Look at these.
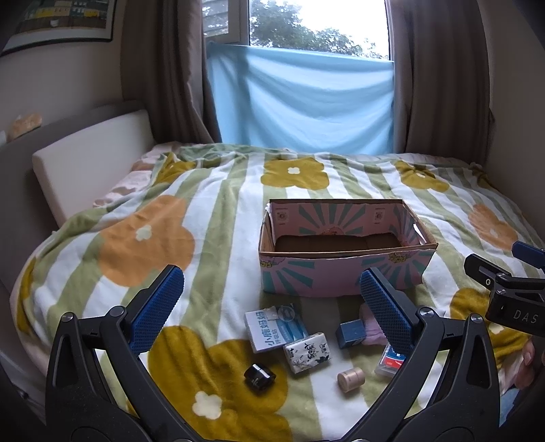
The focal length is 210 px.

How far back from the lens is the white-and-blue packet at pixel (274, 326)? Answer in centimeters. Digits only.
27.9
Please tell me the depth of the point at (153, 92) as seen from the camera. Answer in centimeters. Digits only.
88.3
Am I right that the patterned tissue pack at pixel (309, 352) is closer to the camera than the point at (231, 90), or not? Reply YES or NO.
YES.
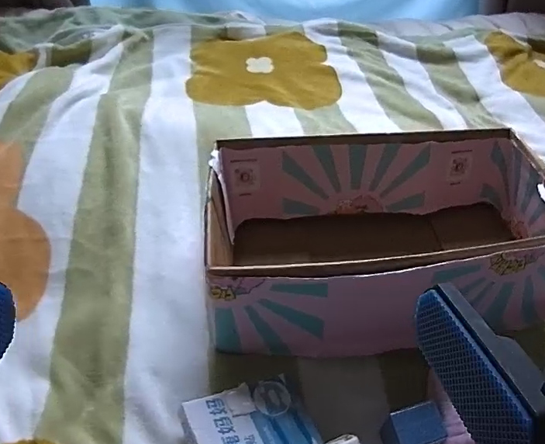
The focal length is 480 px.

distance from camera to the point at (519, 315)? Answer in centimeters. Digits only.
38.1
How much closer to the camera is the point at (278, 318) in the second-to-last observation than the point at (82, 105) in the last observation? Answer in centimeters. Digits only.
28.7
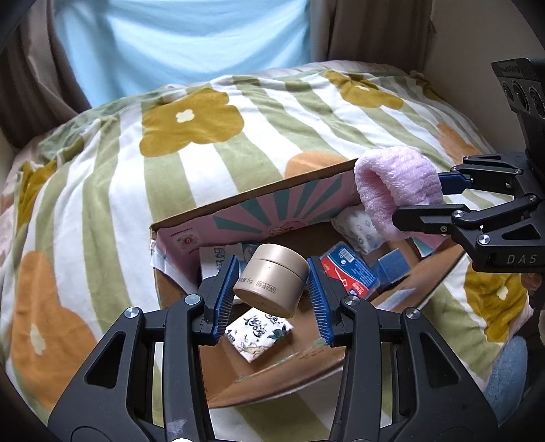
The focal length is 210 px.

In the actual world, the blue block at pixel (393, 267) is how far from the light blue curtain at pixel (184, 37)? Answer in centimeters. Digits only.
98.5
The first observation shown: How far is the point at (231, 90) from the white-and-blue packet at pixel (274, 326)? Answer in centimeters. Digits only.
118.0
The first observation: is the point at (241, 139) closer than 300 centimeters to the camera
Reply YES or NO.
YES.
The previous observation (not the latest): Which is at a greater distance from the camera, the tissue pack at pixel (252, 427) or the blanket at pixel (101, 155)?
blanket
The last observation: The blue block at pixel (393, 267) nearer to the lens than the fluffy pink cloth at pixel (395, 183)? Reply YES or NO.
NO.
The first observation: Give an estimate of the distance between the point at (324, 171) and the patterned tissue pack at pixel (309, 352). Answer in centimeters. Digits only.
64.3
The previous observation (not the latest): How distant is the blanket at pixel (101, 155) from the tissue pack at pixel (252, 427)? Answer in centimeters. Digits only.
35.6
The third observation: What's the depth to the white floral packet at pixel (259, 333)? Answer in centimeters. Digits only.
18.7
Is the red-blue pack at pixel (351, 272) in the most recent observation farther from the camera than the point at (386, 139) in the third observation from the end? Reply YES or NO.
NO.
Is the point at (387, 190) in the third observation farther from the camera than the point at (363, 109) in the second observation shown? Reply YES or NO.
NO.
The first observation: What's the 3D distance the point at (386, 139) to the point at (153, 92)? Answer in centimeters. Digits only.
138.9
